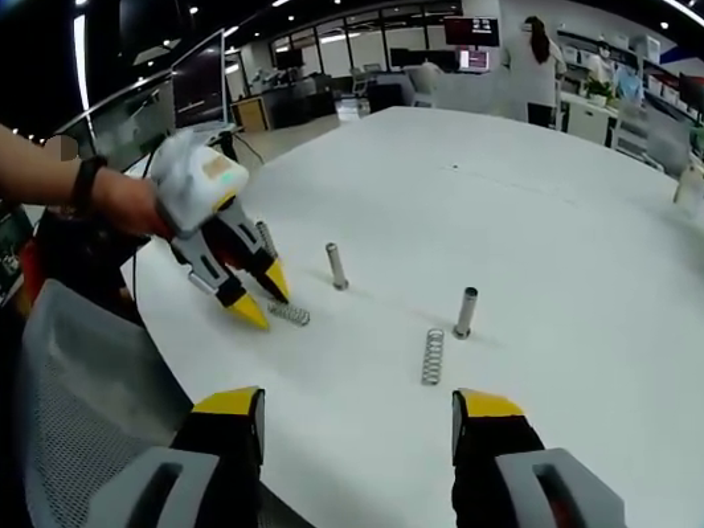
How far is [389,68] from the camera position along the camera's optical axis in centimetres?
456.8

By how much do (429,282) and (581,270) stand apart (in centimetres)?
21.2

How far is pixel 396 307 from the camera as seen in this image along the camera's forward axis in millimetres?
286

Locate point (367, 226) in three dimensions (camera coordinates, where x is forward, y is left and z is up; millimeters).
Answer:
(407, -22, 54)

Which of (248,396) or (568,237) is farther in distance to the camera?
(568,237)

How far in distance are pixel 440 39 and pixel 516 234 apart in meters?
5.862

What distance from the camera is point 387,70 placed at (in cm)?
458.7

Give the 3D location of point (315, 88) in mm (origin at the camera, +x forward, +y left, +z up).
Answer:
(4589, 693, 3377)

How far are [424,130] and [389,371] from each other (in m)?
0.749

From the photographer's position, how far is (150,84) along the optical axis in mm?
3900

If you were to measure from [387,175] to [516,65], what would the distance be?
223.5 centimetres

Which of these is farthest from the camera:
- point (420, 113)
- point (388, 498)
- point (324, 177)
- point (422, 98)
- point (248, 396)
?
point (422, 98)

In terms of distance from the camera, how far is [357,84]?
4.659 metres

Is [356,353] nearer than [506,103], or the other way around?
[356,353]

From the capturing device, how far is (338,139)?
79.2cm

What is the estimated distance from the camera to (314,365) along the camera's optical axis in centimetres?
24.9

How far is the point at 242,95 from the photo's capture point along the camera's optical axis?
485.0cm

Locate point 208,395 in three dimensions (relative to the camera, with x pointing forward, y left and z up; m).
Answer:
(0.235, 0.146, -0.132)

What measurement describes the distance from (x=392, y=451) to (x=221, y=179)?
25.0 centimetres

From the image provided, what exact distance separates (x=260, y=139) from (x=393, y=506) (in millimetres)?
5004

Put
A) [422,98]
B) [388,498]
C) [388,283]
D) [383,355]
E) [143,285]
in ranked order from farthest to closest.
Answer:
[422,98], [143,285], [388,283], [383,355], [388,498]

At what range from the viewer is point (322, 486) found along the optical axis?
16.3 centimetres

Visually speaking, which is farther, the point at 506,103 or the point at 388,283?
the point at 506,103
